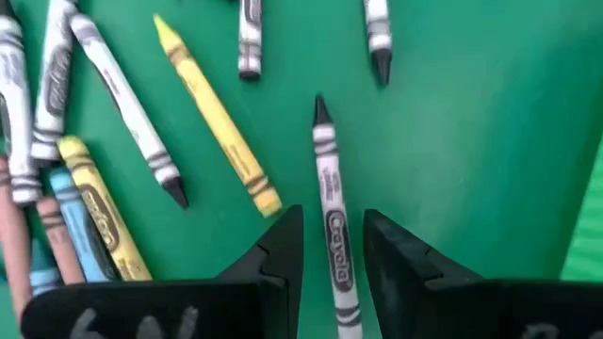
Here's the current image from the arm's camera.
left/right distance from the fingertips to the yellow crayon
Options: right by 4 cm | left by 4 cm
left by 4 cm
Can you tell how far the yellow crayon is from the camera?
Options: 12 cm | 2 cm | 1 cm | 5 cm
12 cm
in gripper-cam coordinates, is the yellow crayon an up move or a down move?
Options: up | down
up
